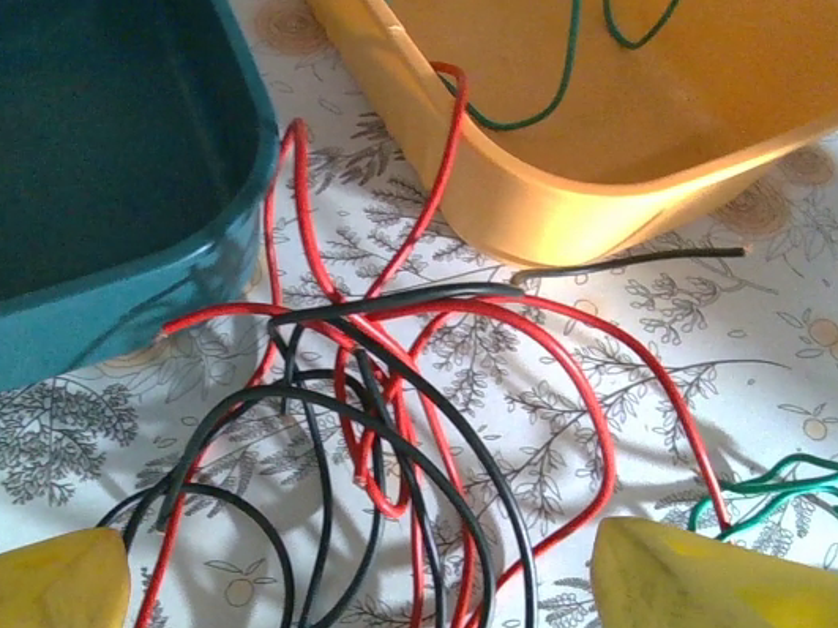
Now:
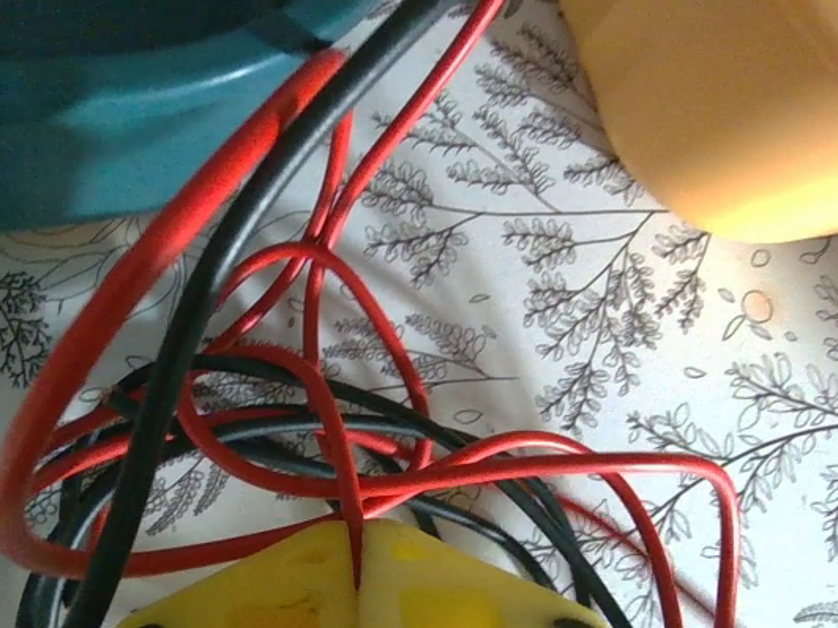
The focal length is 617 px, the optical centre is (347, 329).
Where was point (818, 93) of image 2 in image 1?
[507, 186]
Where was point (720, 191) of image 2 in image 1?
[513, 244]
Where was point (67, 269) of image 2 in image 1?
[140, 376]
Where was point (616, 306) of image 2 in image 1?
[483, 330]
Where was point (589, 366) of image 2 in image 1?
[471, 370]
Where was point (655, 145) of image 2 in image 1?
[472, 228]
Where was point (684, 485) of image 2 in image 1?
[554, 432]
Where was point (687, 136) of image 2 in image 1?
[480, 219]
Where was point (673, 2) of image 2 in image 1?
[443, 153]
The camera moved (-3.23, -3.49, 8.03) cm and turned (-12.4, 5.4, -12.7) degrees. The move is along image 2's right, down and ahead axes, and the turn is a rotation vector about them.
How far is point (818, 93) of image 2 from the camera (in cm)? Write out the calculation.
Match in image 1: (507, 186)
Lens distortion: small
Without the rotation = (507, 186) rotated by (12.4, -5.4, 12.7) degrees = (499, 77)
Parallax in x = 499 - 818 = -319 px
Pixels from centre = 499 - 347 = 152 px
Depth = (focal length * move right - pixels from centre * move ahead) / parallax = (617 * (-3.23) - 152 * 8.03) / (-319) = (-1992.91 - 1220.56) / (-319) = -3213.47 / (-319) = 10.1 cm
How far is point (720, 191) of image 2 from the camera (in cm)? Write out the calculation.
Match in image 1: (513, 244)
Lens distortion: small
Without the rotation = (513, 244) rotated by (12.4, -5.4, 12.7) degrees = (489, 140)
Parallax in x = 489 - 720 = -231 px
Pixels from centre = 489 - 347 = 142 px
Depth = (focal length * move right - pixels from centre * move ahead) / parallax = (617 * (-3.23) - 142 * 8.03) / (-231) = (-1992.91 - 1140.26) / (-231) = -3133.17 / (-231) = 13.6 cm
